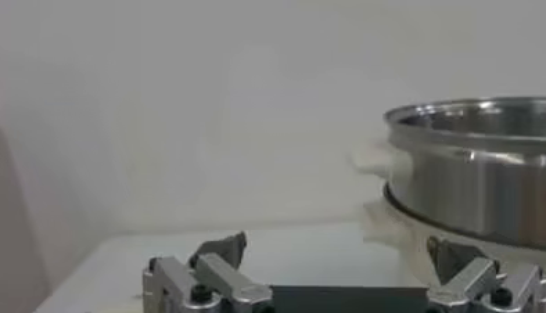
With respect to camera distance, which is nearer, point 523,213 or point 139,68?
point 523,213

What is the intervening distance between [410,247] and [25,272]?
684mm

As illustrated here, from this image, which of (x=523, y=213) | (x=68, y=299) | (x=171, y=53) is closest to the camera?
(x=523, y=213)

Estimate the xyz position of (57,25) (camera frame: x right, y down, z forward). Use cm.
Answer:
(-31.8, -19.5, 70.0)

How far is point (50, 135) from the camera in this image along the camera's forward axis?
745mm

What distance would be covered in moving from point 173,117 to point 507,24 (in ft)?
1.79

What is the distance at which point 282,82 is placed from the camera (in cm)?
70.8

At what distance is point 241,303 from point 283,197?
1.986 feet

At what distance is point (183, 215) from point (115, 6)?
34.1 cm

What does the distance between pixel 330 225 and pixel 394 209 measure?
1.289 feet

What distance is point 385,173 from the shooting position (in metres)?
0.35

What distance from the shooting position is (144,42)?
700mm

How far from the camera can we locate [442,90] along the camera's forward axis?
2.298 feet

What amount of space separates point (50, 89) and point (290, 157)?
1.250 ft

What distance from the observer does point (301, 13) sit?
67.7 cm

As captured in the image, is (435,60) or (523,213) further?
(435,60)

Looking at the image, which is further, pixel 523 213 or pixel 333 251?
pixel 333 251

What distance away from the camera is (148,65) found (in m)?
0.71

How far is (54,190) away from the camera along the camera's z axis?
2.520ft

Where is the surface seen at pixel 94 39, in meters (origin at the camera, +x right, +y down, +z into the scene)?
(-0.265, -0.176, 0.703)

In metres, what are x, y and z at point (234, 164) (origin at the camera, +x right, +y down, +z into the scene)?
(-0.059, 0.011, 0.746)

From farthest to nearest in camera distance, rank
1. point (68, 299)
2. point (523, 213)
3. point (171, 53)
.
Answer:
point (171, 53) → point (68, 299) → point (523, 213)

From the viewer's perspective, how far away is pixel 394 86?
0.70 metres
